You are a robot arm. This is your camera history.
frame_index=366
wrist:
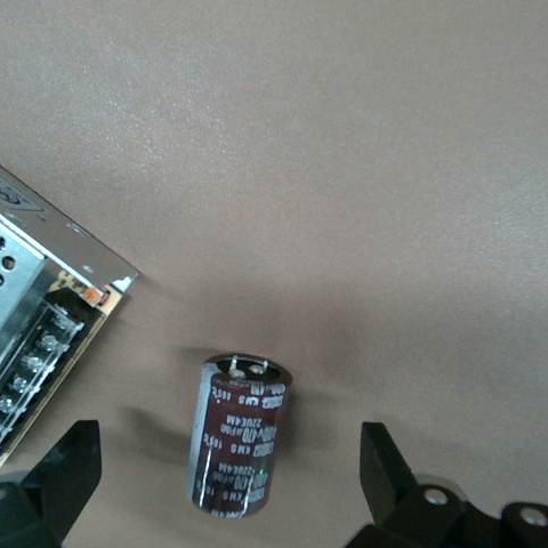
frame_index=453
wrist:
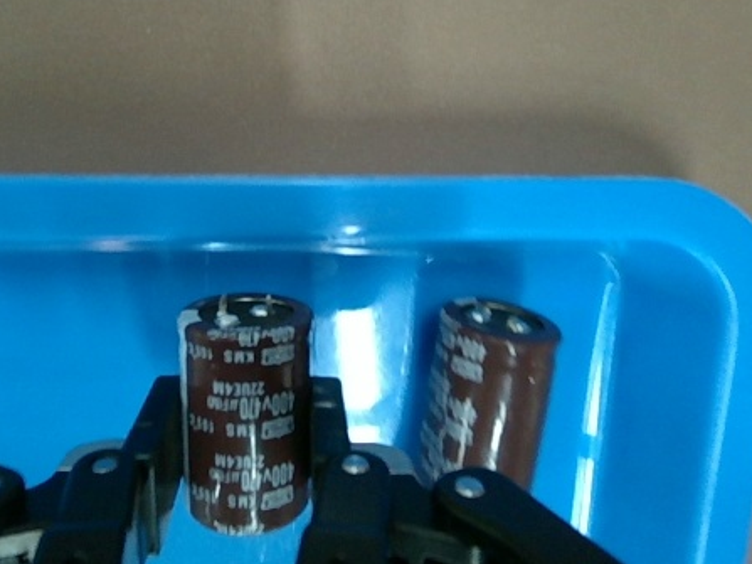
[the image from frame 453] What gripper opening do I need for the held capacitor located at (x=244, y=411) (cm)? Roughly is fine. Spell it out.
Three centimetres
